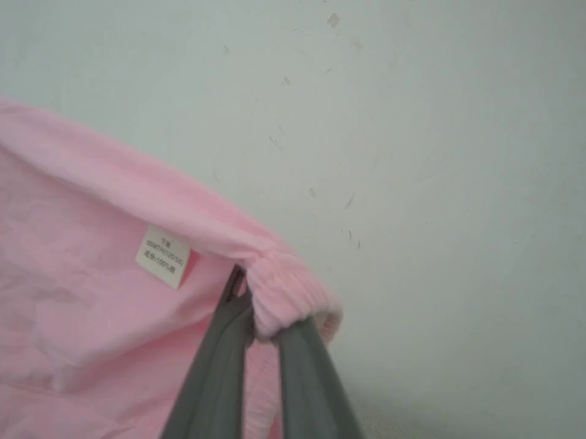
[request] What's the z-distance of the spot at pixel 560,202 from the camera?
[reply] 0.374 m
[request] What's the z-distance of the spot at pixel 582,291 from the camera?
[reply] 0.382 m
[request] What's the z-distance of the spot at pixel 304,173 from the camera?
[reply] 0.507 m
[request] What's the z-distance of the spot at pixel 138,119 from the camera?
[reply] 0.648 m
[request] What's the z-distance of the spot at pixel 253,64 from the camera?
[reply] 0.498 m
